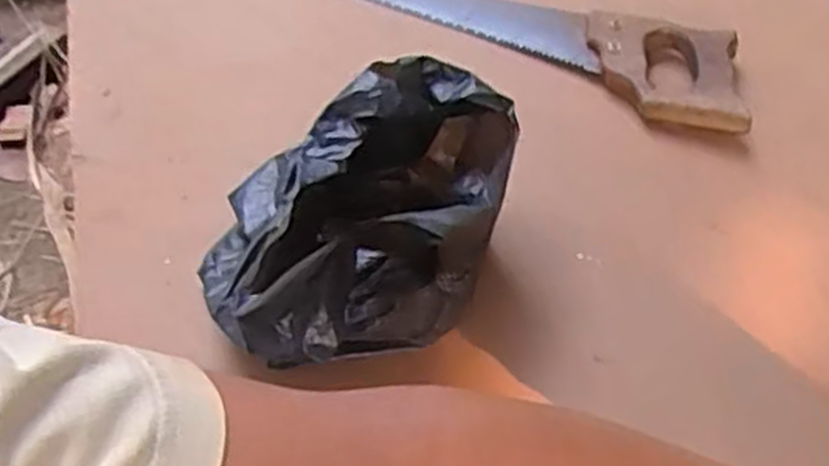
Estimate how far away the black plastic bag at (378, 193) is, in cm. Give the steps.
Edge pixels: (228, 195), (505, 195)
True size ≈ 16.5 cm
Size in the image = 505 − 228 = 277 px
Focal length ≈ 870 px
Distance from the camera = focal length × true size / size in the image = 870 × 16.5 / 277 = 51.8 cm
